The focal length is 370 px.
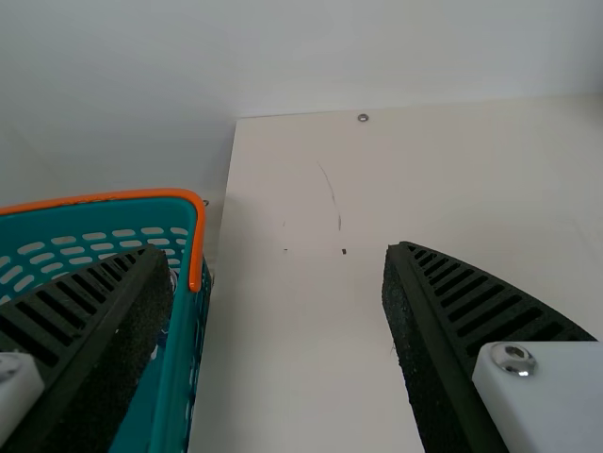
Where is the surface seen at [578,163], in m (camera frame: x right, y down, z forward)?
(0.309, -0.064, 0.406)

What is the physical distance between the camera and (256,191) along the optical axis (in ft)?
1.378

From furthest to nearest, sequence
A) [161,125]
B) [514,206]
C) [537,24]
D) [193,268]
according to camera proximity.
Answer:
[161,125] > [537,24] > [514,206] > [193,268]

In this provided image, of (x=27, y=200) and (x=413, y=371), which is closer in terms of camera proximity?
(x=413, y=371)

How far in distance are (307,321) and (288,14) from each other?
1.062 ft

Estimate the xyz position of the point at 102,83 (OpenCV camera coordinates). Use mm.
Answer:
(-251, -173, 459)

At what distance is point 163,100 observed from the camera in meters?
0.479

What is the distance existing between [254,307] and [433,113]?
336 mm

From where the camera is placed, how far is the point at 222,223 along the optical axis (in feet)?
1.301

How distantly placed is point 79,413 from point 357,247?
0.312 meters

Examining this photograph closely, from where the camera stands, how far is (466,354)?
0.248 ft

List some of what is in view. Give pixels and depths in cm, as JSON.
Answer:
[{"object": "basket", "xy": [174, 378], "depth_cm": 23.8}]

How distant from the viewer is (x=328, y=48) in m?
0.430

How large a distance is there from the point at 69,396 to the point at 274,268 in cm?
29.3

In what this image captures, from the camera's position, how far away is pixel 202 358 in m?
0.311

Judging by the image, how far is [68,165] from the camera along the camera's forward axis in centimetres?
56.2

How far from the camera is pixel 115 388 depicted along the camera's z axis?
83 millimetres

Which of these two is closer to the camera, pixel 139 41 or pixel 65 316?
pixel 65 316
